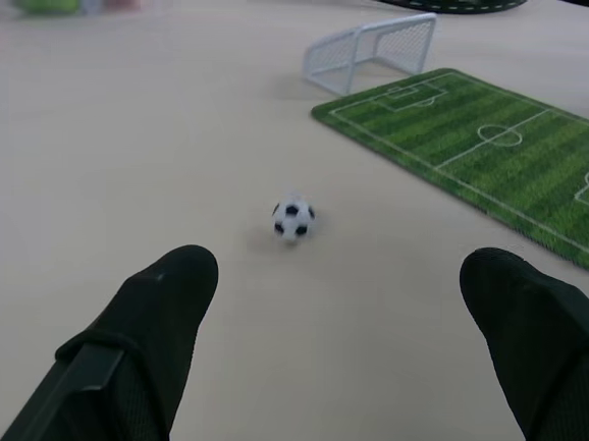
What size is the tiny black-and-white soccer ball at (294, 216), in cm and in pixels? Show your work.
True size ≈ 2.1 cm
Edge pixels: (277, 234), (308, 203)
Size in the image = √((308 − 277)² + (234 − 203)²) = 44 px
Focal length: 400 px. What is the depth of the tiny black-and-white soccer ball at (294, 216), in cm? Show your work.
Depth = focal length × true size / size in the image = 400 × 2.1 / 44 = 19.1 cm
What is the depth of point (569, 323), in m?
0.067
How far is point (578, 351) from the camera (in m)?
0.064
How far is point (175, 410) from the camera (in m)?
0.077
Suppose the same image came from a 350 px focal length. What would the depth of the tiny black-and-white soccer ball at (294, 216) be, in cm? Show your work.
Depth = focal length × true size / size in the image = 350 × 2.1 / 44 = 16.7 cm
